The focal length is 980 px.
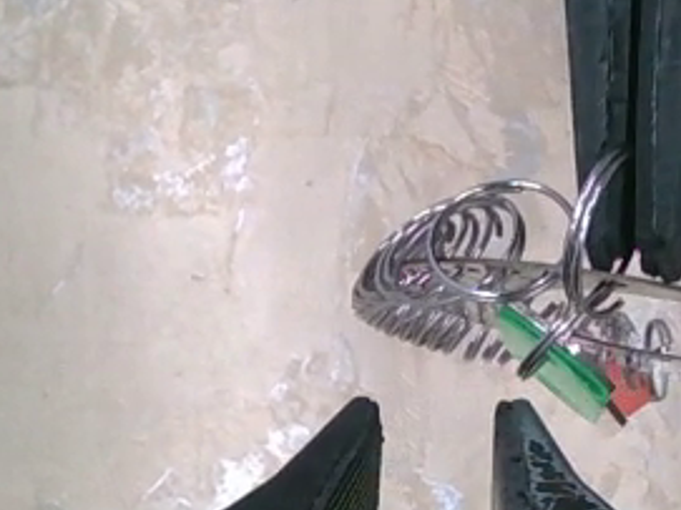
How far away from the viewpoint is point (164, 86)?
21.31 inches

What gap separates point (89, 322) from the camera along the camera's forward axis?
516 millimetres

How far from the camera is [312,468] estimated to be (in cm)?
11.5

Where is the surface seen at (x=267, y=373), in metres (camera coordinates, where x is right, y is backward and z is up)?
(-0.034, -0.489, -0.058)

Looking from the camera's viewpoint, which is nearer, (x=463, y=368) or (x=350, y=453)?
(x=350, y=453)

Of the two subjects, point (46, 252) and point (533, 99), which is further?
point (46, 252)

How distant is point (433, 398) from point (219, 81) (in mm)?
204

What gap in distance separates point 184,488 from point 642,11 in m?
0.407

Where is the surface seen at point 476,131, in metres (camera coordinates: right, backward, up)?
(0.070, -0.497, 0.063)

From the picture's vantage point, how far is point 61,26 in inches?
22.21

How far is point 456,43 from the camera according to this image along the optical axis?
512mm

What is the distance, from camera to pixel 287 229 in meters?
0.506

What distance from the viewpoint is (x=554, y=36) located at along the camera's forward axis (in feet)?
1.645

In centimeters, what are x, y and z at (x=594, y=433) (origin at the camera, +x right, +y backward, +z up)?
(11.9, -44.8, -8.4)

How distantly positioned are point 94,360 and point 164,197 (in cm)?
9.0

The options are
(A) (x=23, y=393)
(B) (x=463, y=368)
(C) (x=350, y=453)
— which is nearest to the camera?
(C) (x=350, y=453)

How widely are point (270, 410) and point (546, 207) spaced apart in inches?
6.61

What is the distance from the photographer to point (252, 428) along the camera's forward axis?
0.484 m

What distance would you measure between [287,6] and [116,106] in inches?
4.16

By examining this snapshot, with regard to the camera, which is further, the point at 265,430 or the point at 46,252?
the point at 46,252

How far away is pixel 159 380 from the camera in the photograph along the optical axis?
501 mm

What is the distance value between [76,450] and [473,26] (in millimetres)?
293

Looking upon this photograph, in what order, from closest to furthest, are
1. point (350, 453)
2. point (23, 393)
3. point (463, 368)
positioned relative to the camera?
point (350, 453) < point (463, 368) < point (23, 393)
